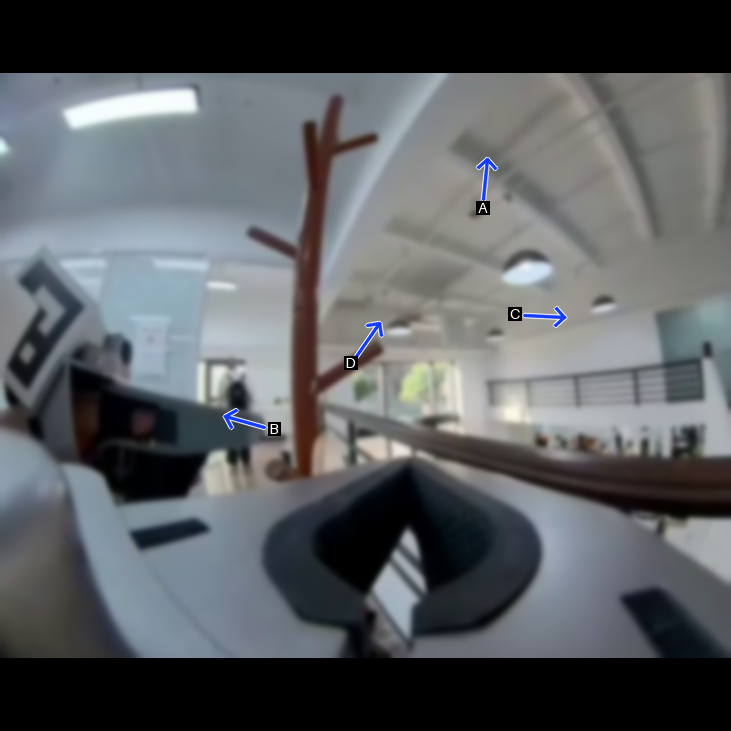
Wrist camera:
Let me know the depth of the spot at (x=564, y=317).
~3.98m
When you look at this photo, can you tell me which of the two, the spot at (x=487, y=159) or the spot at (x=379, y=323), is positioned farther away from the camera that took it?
the spot at (x=379, y=323)
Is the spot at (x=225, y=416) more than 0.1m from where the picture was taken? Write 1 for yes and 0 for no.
1
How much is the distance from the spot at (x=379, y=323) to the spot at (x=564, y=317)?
~4.55m
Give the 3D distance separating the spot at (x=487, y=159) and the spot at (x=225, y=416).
~3.36m
